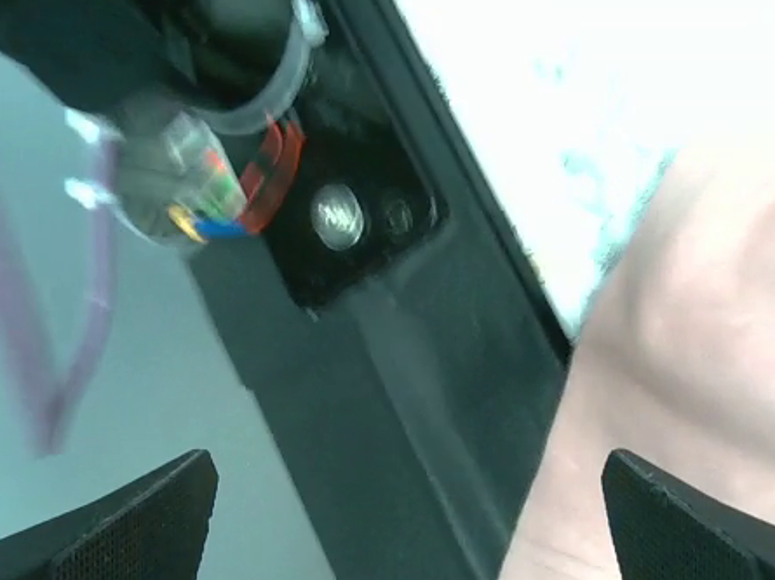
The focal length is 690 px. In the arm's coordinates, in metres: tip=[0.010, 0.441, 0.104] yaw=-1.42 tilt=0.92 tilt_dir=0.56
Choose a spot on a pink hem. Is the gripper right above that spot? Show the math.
Pink hem: pixel (727, 424)
Where the gripper would land: (534, 423)
Error right in the image ≈ 0.058 m
Error up in the image ≈ 0.003 m
Image right, in the arm's axes = (cos(yaw), sin(yaw)) = (cos(-1.42), sin(-1.42)) = (0.150, -0.989)
Image up, in the arm's axes = (-sin(yaw), cos(yaw)) = (0.989, 0.150)
Move = error right × image right + error up × image up = 0.058 × (0.150, -0.989) + 0.003 × (0.989, 0.150) = (0.012, -0.057) m
New position = tip + move = (0.010, 0.441) + (0.012, -0.057) = (0.022, 0.384) m
Length of the move = √(0.012² + (-0.057)²) = 0.058 m
Lined up (within 0.02 m)? 0.058 ≥ 0.02, so no
